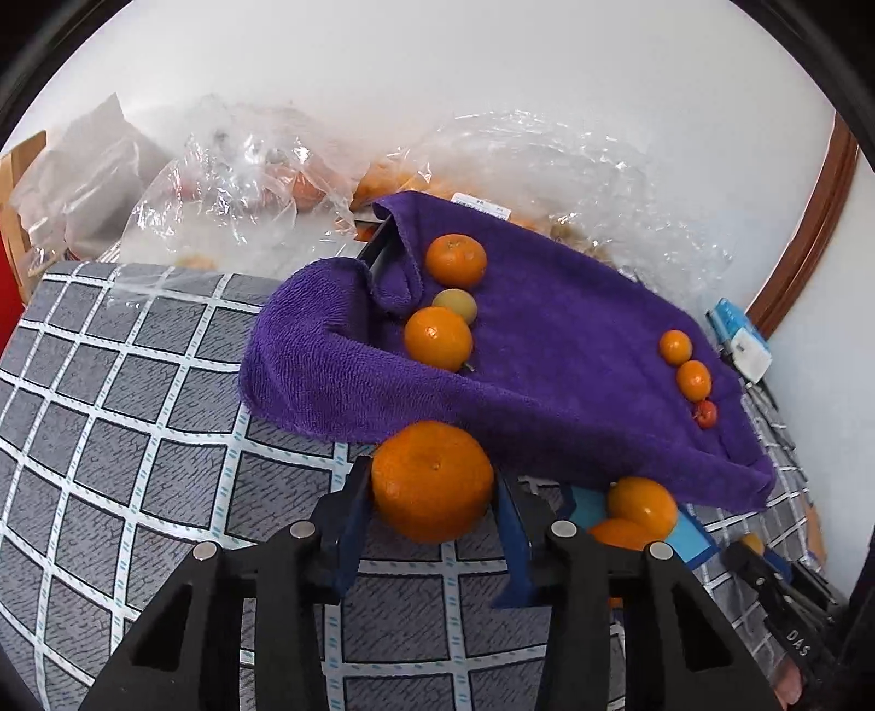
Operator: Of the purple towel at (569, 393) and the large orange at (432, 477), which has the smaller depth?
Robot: the large orange
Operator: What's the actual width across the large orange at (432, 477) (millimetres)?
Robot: 39 millimetres
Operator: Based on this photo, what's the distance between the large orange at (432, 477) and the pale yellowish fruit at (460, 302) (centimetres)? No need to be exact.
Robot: 11 centimetres
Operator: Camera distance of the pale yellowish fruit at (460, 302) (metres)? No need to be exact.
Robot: 0.18 metres
